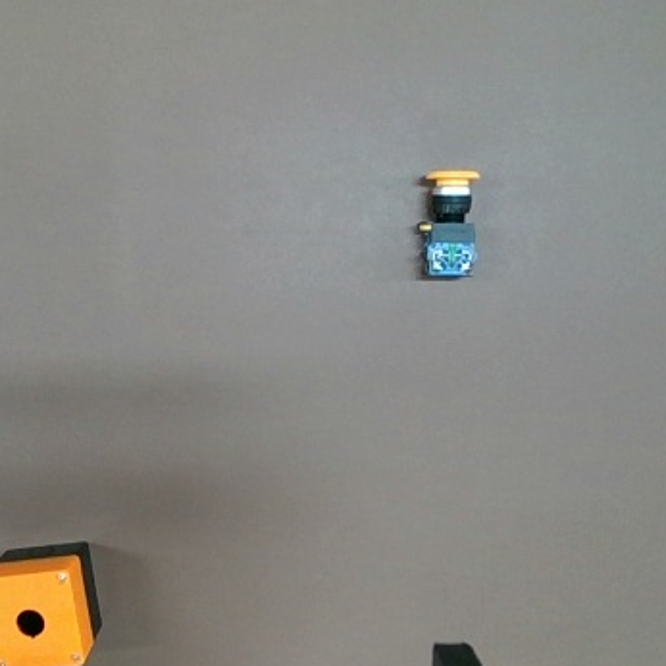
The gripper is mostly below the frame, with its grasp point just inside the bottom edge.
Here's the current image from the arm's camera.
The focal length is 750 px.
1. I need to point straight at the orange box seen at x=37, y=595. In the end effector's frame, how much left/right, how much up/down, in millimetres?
left: 155, down: 142
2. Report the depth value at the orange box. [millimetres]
560
